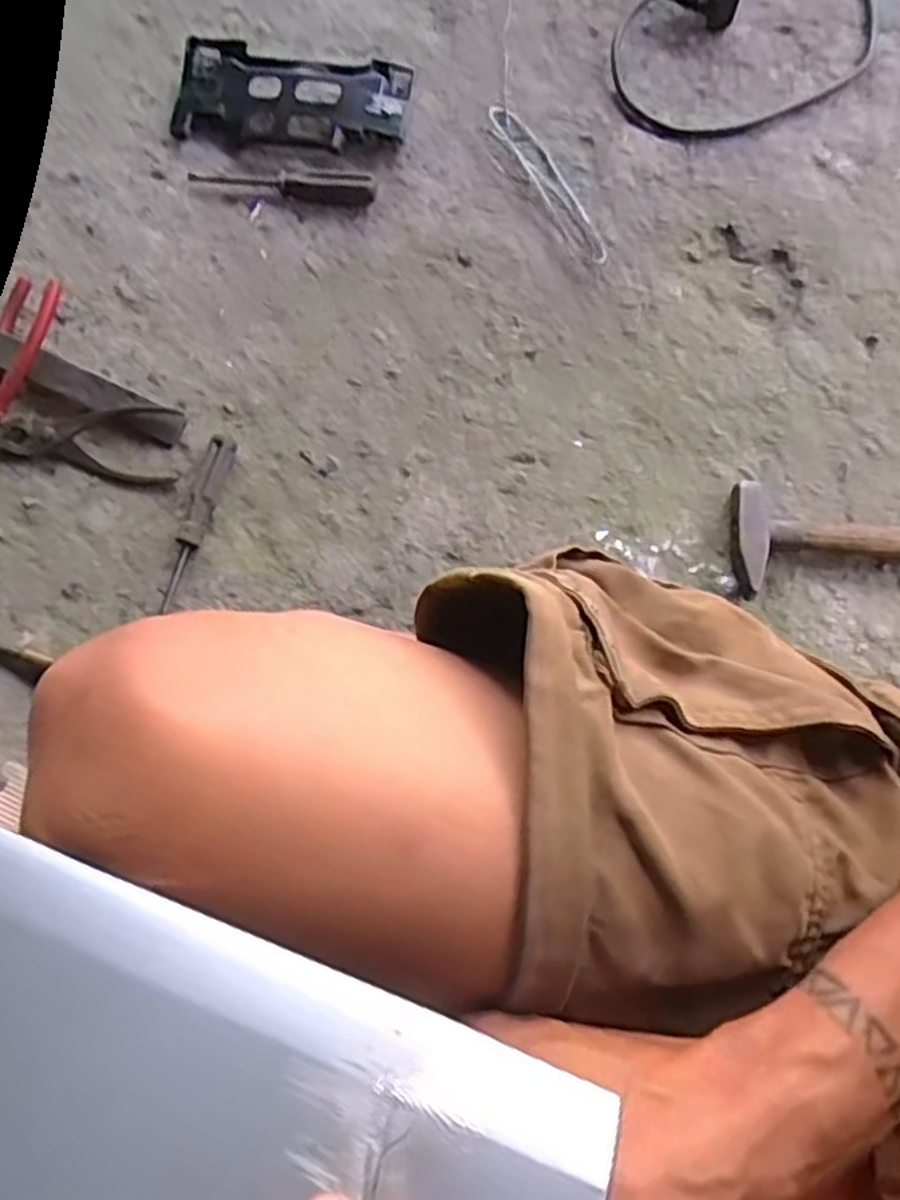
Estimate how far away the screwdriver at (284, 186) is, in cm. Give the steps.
Edges: (189, 182), (375, 192)
Actual size across the line of sight ≈ 16.2 cm
Apparent size = √((375 − 189)² + (192 − 182)²) = 186 px
Focal length ≈ 840 px
Distance from the camera = focal length × actual size / apparent size = 840 × 16.2 / 186 = 73.2 cm
